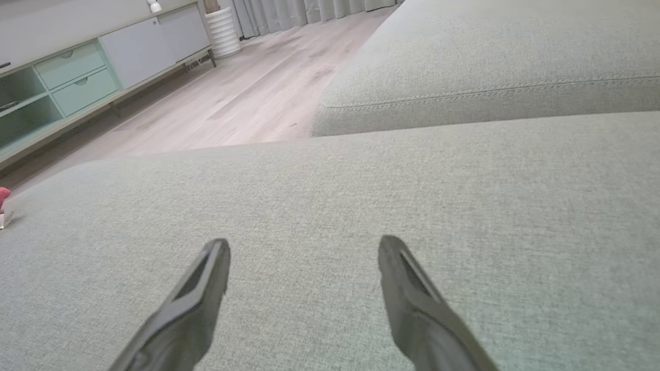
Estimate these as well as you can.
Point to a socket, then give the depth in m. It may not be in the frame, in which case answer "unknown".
unknown
Check whether the camera can see a low media cabinet.
yep
Range to the spot at <93, 40>? Measure in m.
2.08
Distance from camera: which is greater, the spot at <374, 4> or the spot at <103, 79>?
spot at <374, 4>
